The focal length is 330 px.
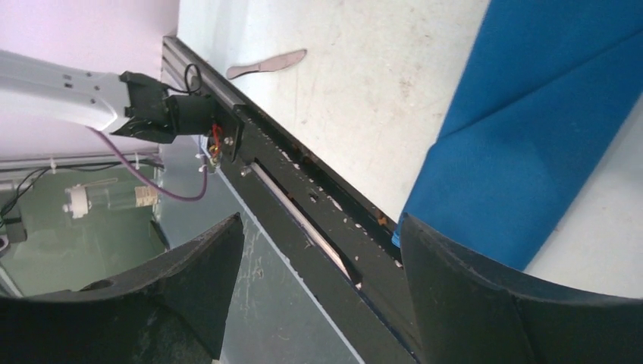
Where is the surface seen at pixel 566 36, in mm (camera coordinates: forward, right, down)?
(168, 126, -76)

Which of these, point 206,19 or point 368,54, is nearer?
point 368,54

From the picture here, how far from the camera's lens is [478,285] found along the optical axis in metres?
0.074

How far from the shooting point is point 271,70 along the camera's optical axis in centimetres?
40.5

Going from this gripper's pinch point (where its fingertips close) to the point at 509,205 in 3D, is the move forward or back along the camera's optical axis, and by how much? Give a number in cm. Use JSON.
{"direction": "forward", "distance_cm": 4.6}

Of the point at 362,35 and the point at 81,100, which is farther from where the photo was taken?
the point at 81,100

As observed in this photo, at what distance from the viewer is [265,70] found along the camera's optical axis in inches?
16.33

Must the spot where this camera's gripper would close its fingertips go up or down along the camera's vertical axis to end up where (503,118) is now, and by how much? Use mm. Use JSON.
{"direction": "up", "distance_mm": 54}

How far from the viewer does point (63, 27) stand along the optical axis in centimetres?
60.7

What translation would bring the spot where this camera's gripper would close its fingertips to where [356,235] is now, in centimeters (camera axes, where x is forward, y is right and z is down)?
(17.4, 3.4, 3.6)

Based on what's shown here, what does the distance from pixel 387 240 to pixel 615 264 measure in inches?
6.28

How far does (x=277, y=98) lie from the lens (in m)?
0.407

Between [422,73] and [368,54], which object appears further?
[368,54]

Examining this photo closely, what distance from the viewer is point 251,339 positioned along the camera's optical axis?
531 millimetres

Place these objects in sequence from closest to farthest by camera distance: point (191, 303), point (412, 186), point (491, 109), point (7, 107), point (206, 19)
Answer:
point (191, 303) < point (491, 109) < point (412, 186) < point (7, 107) < point (206, 19)

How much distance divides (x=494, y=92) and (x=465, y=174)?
0.053 metres

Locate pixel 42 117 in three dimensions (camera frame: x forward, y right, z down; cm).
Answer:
(66.0, -57.7, -13.1)

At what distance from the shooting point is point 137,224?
932 millimetres

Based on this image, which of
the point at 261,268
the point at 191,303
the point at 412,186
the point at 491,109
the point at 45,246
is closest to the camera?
the point at 191,303

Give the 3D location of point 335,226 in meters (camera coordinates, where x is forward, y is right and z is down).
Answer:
(0.346, 0.012, 0.047)

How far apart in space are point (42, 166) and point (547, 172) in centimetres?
89.0

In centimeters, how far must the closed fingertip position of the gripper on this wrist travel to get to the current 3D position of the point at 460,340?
7.9

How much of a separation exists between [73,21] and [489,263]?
2.642 ft

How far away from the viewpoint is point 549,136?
0.175 metres

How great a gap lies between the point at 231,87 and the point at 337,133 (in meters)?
0.258

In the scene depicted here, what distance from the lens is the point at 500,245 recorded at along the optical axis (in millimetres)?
203

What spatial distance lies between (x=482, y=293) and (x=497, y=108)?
158 millimetres
